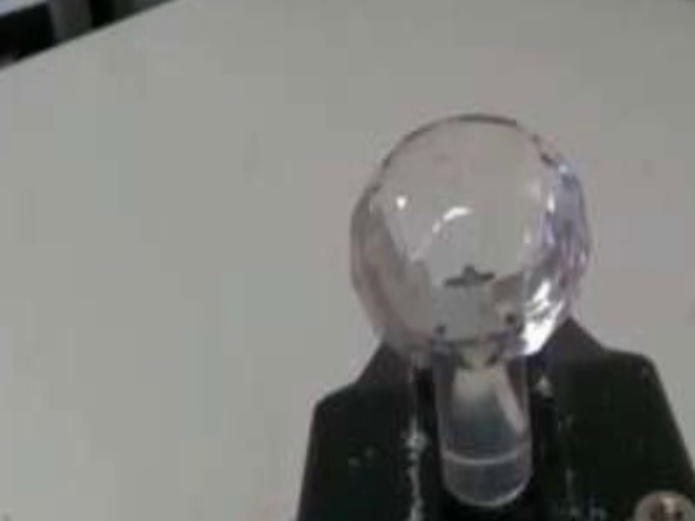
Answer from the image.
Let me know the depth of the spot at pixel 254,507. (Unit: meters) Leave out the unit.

0.244

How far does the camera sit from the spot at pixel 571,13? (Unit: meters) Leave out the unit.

0.449

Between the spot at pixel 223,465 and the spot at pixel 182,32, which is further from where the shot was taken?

spot at pixel 182,32

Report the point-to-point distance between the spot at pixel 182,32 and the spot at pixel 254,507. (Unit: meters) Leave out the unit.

0.318

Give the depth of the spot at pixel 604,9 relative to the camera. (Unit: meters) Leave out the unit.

0.446

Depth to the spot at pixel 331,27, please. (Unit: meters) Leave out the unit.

0.490

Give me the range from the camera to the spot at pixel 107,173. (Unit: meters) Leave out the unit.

0.396

